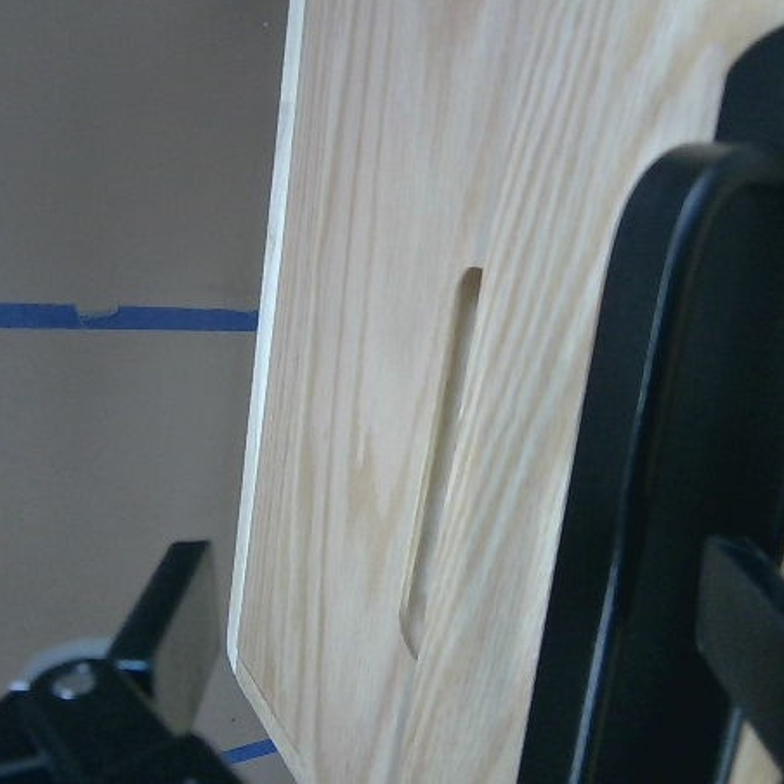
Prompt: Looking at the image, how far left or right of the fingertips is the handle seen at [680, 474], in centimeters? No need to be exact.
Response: Estimate: 4 cm to the right.

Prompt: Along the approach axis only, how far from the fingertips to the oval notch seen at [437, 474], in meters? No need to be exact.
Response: Around 0.08 m to go.

